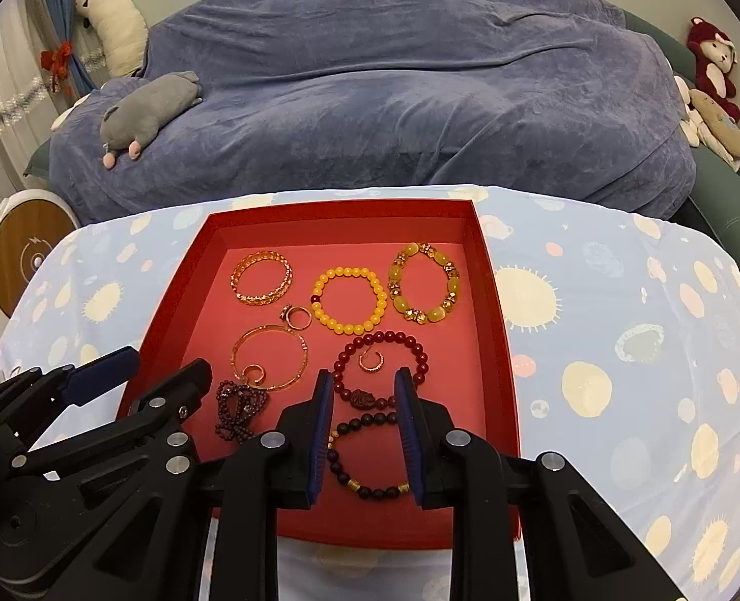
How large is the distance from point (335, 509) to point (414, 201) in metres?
0.232

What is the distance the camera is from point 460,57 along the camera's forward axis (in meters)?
0.771

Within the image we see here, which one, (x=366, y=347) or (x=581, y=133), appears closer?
(x=366, y=347)

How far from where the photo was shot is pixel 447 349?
0.715 feet

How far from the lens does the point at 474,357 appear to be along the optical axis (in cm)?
21.2

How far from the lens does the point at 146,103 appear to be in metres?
0.670

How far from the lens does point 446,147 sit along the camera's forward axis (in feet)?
2.144

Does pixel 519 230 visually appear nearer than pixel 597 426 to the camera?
No

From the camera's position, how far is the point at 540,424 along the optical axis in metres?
0.178

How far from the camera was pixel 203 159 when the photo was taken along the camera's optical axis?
2.296 ft

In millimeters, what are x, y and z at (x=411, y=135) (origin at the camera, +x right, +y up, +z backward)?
(96, 377, -647)

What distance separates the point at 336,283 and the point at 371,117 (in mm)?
559

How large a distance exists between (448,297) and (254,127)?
71.2cm

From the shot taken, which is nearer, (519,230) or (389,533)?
(389,533)

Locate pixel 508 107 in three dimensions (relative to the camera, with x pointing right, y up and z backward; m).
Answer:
(0.347, 0.478, -0.622)

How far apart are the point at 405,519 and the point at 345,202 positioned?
23.8cm

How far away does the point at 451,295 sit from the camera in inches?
9.28

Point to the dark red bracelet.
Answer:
(380, 367)
